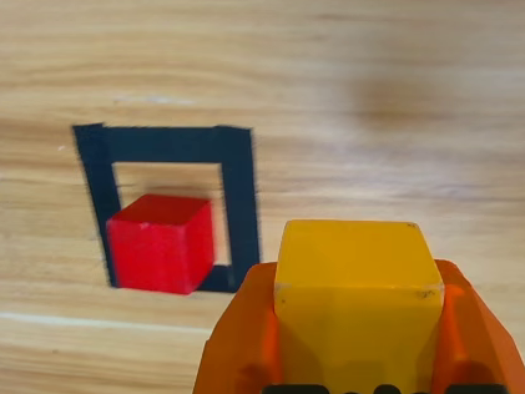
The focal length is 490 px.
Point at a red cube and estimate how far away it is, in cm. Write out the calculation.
Position in the image: (158, 241)
Endpoints: (110, 245), (213, 245)
Span in pixels = 213 - 110 = 103 px
Actual span ≈ 5.5 cm
Depth = focal length * actual span / span in pixels = 490 * 5.5 / 103 = 26.2 cm
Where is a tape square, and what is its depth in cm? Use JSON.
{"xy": [238, 177], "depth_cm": 26.6}
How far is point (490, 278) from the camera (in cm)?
27.2
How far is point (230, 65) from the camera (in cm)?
23.9
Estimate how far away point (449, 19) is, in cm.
21.7
